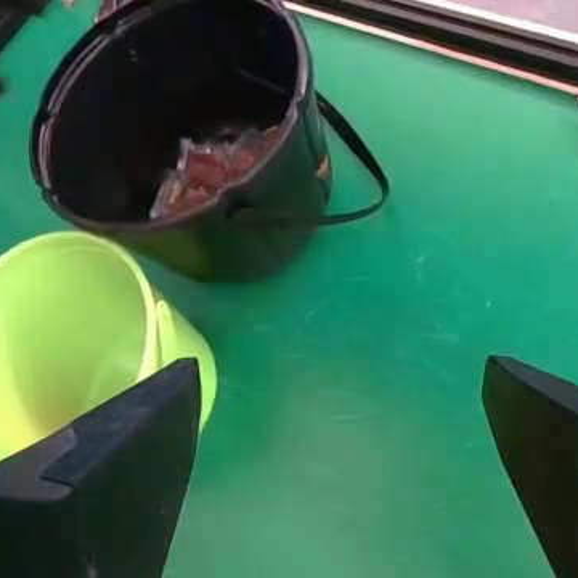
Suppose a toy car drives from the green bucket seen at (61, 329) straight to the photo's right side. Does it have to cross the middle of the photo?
yes
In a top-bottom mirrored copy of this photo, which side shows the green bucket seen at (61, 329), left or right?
left
